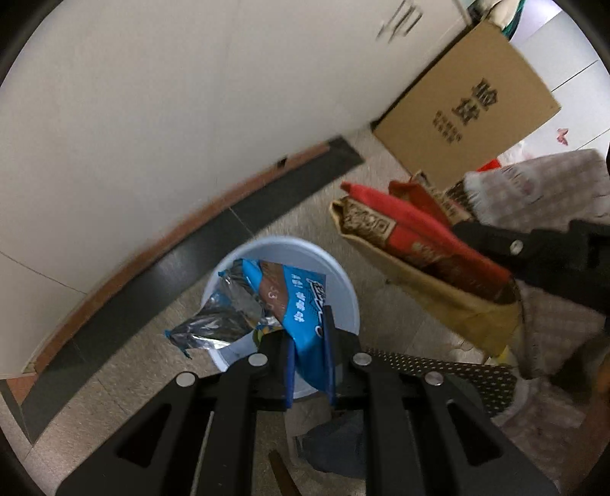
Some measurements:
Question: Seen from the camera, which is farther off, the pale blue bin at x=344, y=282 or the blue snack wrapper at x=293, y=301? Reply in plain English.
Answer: I think the pale blue bin.

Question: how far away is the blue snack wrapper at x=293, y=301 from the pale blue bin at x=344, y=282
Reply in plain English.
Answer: Around 0.293 m, point to point.

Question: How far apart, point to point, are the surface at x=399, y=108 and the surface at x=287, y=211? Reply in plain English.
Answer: I get 0.715 m.

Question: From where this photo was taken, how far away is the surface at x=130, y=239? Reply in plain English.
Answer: That's 0.383 m.

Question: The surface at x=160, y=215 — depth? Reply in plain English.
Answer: I'd estimate 0.418 m.

